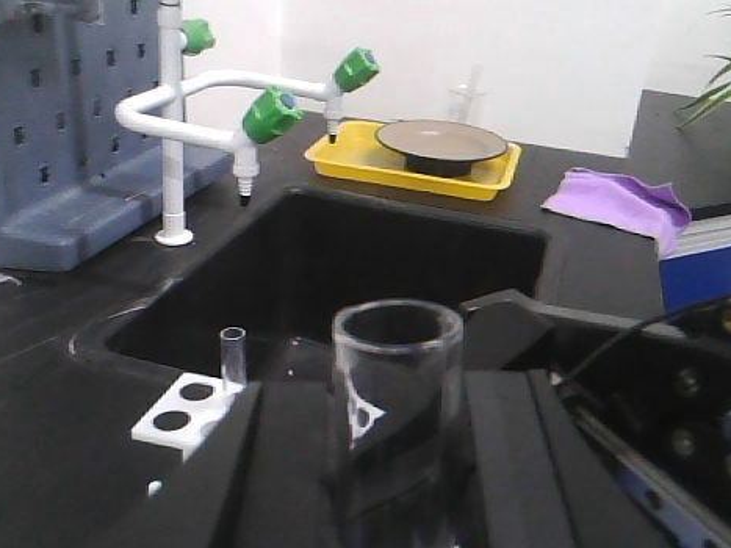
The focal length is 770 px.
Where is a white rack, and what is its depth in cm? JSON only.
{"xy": [177, 417], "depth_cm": 50.2}
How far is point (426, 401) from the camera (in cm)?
11.0
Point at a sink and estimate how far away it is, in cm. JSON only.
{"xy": [379, 259], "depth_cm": 115.5}
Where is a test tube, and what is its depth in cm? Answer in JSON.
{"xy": [396, 479], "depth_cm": 10.6}
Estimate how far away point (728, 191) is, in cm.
131.6
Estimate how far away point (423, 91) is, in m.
1.517
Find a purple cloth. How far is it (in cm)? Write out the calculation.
Position in the image: (615, 201)
Edge pixels: (563, 179), (684, 230)
Size in the image = sqrt((684 - 563)**2 + (230 - 179)**2) = 131 px
Real size ~ 21.1 cm
Depth = focal length * real size / size in the image = 770 * 21.1 / 131 = 124.0 cm
